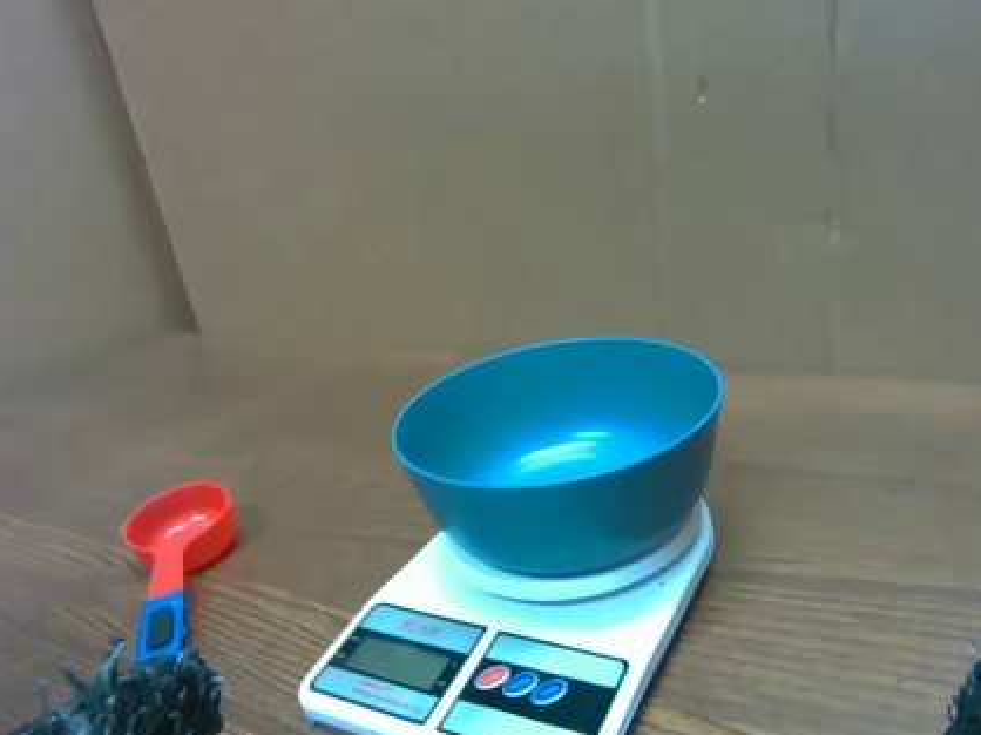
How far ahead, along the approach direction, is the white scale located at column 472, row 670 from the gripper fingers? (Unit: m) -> About 0.192 m.
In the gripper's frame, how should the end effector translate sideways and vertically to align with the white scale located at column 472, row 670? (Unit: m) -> Move the gripper 0.054 m left and 0.173 m down.
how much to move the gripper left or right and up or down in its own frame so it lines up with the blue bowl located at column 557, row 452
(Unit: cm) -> In the gripper's frame, pointing the fingers straight at the blue bowl located at column 557, row 452 calls for a shift of 2.2 cm left and 14.0 cm down.
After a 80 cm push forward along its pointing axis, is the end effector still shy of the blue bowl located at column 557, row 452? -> No
